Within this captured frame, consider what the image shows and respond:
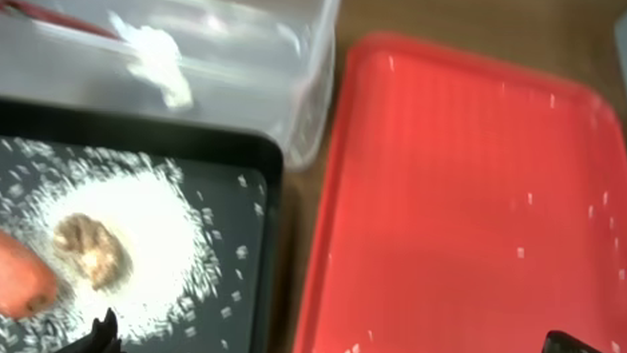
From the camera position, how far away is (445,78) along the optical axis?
1.489 feet

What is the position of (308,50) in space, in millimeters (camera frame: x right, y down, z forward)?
(-5, -124, 436)

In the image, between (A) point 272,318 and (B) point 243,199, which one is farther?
(B) point 243,199

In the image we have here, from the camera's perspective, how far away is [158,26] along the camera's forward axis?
0.428 m

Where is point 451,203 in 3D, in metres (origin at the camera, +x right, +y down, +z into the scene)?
(0.122, 0.024, 0.376)

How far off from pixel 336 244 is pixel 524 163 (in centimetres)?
21.1

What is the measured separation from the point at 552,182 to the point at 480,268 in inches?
5.10

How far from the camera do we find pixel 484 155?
410mm

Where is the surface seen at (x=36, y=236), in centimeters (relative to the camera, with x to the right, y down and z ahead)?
(-19.4, 4.2, 30.8)

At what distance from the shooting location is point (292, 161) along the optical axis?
371 millimetres

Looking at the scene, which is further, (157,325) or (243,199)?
(243,199)

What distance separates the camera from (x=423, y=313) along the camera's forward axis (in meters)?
0.323

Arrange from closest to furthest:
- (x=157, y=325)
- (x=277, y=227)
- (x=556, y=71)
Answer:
1. (x=157, y=325)
2. (x=277, y=227)
3. (x=556, y=71)

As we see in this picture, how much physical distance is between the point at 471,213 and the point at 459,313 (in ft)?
0.302

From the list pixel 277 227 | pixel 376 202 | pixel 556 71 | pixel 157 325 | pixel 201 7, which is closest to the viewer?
pixel 157 325

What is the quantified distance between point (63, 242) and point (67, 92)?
0.148m

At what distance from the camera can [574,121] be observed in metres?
0.455

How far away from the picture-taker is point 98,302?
0.291 meters

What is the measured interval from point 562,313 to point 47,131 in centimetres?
43.3

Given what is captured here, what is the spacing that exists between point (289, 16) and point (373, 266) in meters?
0.272

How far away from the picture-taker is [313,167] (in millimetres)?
376

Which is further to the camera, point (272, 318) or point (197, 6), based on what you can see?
point (197, 6)

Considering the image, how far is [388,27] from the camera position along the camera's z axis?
0.486m
